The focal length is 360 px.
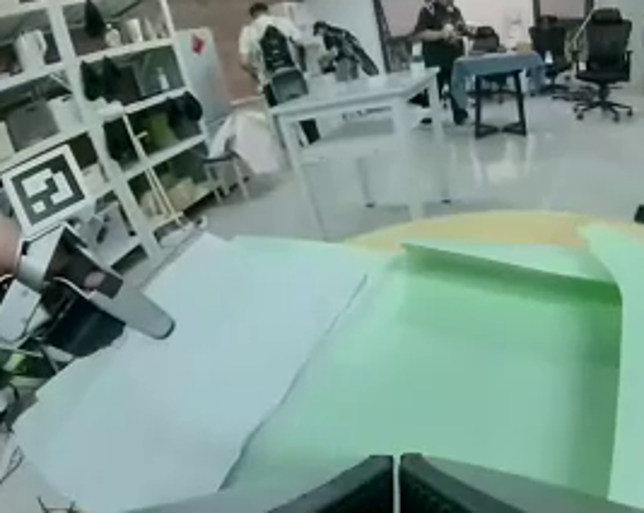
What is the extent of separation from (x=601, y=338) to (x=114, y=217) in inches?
116.61

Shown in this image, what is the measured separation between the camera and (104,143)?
8.163ft

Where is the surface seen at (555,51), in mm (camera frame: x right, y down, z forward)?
(2902, -2765, 3815)

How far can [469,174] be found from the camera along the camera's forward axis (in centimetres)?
242.8

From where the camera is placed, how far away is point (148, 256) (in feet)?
9.186

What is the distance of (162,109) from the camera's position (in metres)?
2.995

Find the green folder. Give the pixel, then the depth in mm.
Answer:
[486,357], 226 mm

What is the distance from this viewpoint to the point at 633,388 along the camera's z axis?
127mm

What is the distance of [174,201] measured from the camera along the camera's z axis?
3.007 m

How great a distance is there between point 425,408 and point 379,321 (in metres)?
0.094

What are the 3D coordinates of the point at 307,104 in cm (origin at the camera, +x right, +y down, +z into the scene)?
(-7.0, -59.9, 141.9)

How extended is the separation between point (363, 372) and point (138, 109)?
3.067 metres

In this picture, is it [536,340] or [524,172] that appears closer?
[536,340]

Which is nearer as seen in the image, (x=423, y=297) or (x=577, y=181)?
(x=423, y=297)

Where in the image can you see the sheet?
(198,357)

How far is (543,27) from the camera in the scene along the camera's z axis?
145.22 inches

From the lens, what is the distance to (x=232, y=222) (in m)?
2.891

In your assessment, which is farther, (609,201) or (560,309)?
(609,201)

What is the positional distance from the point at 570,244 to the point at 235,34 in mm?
5124
